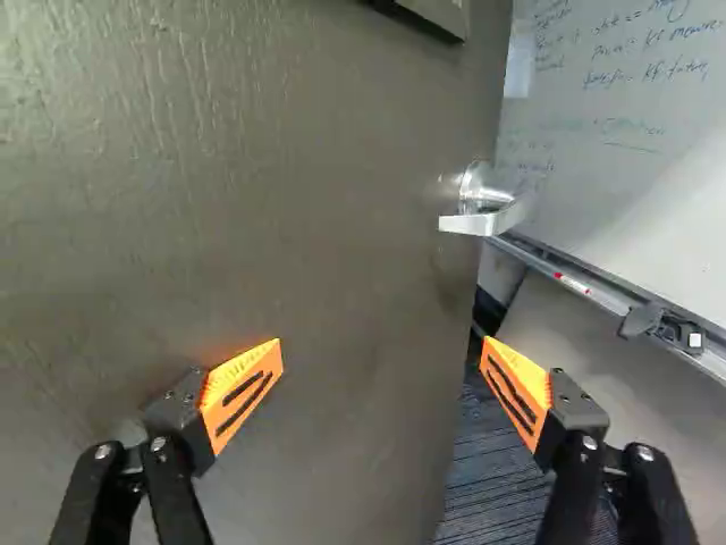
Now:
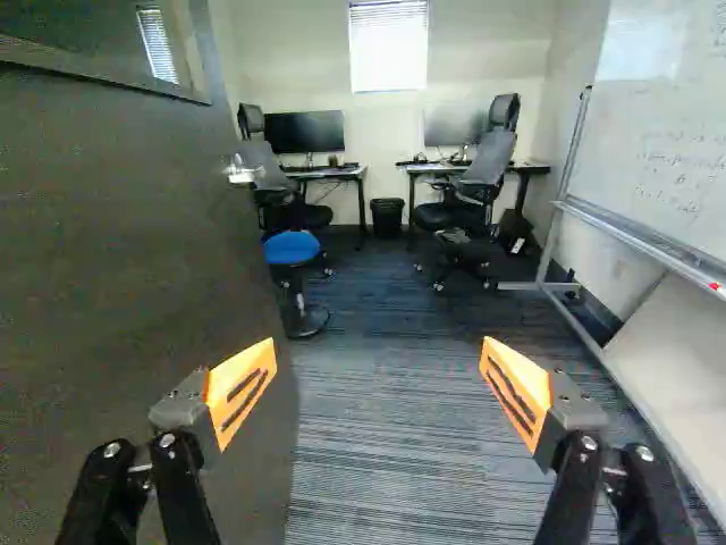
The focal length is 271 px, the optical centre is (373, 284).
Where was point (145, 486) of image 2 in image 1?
on the gripper
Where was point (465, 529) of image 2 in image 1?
out of view
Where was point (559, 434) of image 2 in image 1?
on the gripper
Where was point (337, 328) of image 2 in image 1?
hidden
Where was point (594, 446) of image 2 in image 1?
on the gripper
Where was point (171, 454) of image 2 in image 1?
on the gripper
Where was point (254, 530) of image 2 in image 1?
out of view
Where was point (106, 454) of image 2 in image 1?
on the gripper
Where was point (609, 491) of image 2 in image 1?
on the gripper
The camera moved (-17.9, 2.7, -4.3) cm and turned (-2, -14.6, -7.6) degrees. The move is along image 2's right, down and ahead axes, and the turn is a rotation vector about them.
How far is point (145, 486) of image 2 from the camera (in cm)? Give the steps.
In image 1: it moves with the camera, so can't triangulate
Depth by eye: about 10.4 cm
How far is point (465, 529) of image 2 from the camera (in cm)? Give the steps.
In image 1: out of view, so can't triangulate
Depth by eye: about 81.0 cm
